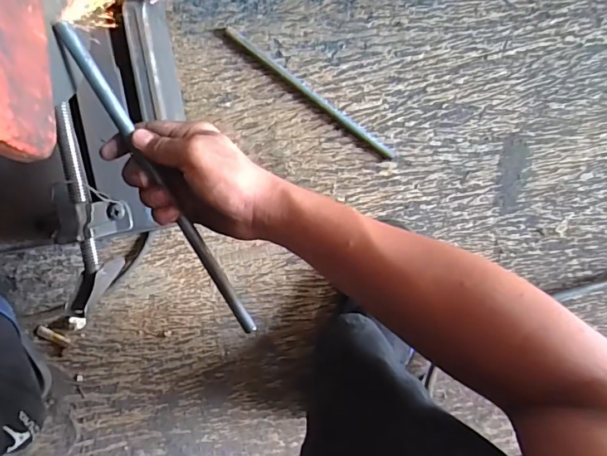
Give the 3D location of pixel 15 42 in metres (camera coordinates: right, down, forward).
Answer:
(-0.137, -0.088, 0.207)

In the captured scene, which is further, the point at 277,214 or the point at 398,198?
the point at 398,198

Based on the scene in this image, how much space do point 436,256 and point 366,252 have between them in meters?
0.04

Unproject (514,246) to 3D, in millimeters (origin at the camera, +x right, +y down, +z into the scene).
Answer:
(280, 24, 575)

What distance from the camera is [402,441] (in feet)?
0.82

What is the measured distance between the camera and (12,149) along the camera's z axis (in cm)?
20.9

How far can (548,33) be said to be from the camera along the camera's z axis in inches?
21.57

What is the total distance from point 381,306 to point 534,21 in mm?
468

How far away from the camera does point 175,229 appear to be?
1.753ft

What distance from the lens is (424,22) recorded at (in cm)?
53.5

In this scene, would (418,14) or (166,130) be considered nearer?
(166,130)

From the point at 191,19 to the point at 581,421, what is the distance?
52.5cm

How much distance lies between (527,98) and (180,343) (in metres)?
0.54

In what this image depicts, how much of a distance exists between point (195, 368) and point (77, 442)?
174 millimetres

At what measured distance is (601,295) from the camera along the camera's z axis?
0.58 meters

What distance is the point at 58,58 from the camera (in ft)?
1.00

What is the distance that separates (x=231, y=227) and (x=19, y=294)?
0.35 m

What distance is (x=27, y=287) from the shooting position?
1.714ft

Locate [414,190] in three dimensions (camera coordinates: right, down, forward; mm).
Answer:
(142, -47, 556)

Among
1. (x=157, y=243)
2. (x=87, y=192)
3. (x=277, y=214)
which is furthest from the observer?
(x=157, y=243)

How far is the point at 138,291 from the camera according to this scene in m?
0.54

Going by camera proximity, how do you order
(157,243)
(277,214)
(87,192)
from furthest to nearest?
(157,243) > (87,192) > (277,214)

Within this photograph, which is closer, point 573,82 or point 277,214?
point 277,214
